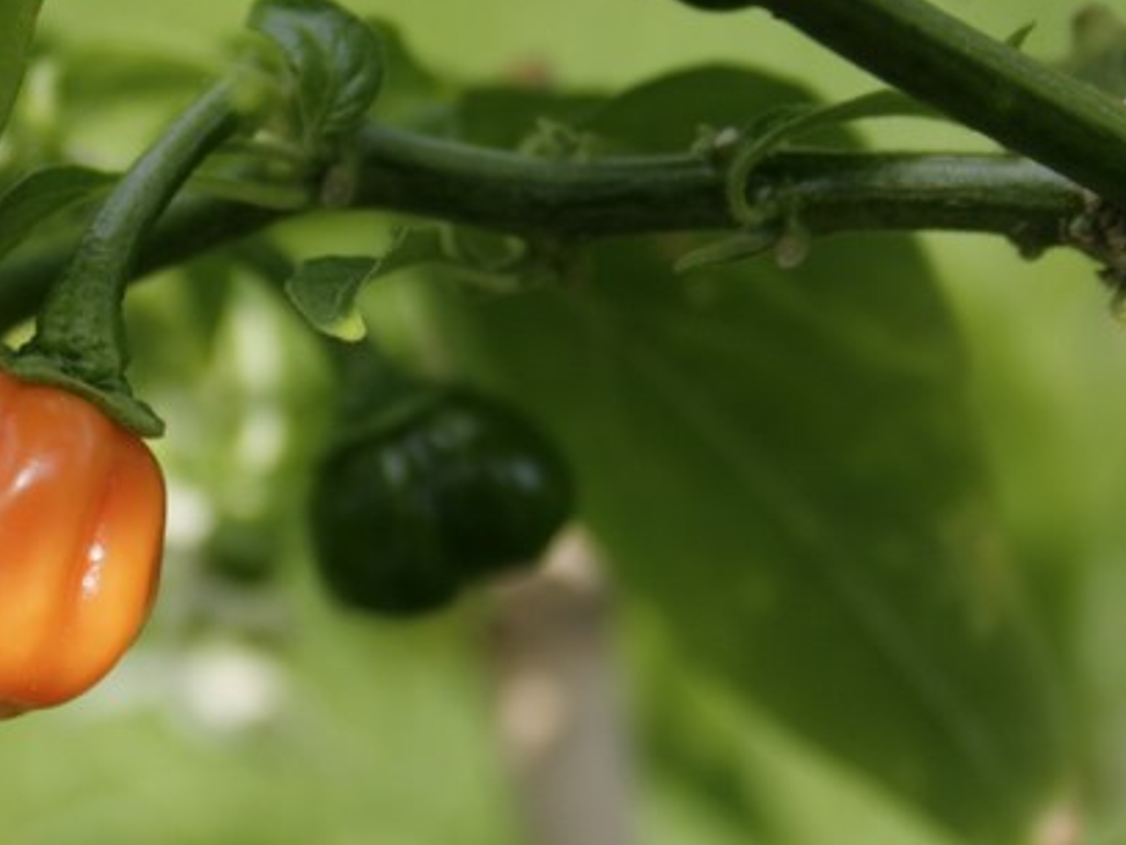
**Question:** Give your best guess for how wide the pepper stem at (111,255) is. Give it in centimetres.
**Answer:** Roughly 0.7 cm

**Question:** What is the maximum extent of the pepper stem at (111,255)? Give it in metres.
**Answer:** Roughly 0.040 m

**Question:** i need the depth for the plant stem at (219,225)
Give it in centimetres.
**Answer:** Roughly 55.5 cm

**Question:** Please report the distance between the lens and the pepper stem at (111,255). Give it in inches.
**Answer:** Roughly 20.3 in

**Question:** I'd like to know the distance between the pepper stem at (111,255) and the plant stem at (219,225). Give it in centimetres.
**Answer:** Roughly 4.4 cm

